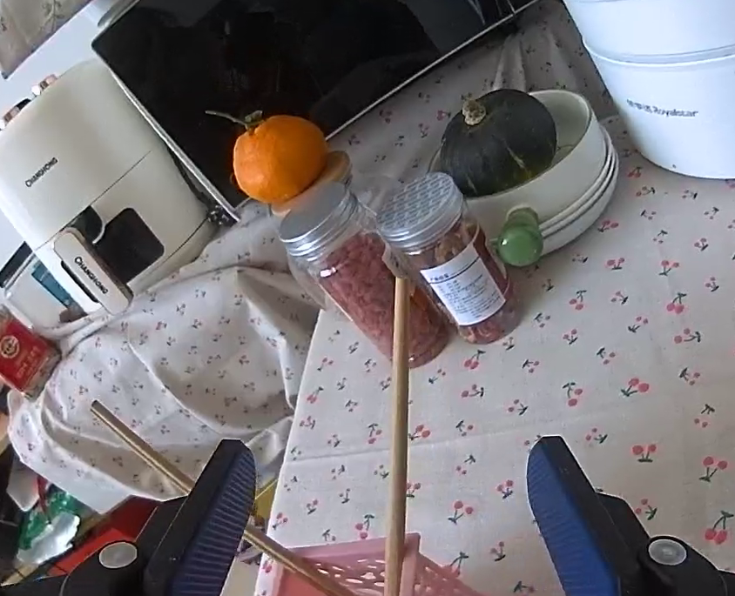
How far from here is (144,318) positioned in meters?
0.620

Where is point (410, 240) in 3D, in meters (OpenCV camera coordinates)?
(0.027, -0.036, 0.335)

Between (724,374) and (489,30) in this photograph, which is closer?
(724,374)

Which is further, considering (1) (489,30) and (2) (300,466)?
(1) (489,30)

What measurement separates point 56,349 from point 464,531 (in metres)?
0.655

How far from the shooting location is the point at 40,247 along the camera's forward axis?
0.596 meters

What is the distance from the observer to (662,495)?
0.237 m

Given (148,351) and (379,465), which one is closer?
(379,465)

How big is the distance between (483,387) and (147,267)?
1.459 ft

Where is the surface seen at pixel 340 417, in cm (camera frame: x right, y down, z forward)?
(-2.2, 9.6, 42.6)

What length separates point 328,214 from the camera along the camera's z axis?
34.1 cm

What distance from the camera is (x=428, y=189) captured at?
0.347 m

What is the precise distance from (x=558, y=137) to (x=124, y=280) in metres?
0.511

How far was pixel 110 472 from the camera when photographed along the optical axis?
66.5cm

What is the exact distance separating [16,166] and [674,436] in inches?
26.89

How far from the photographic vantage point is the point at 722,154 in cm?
31.6

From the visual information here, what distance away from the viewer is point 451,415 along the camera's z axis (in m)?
0.363

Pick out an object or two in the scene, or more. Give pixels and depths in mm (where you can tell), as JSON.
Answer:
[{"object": "chopstick", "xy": [401, 397]}, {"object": "dark squash", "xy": [505, 140], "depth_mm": 382}]
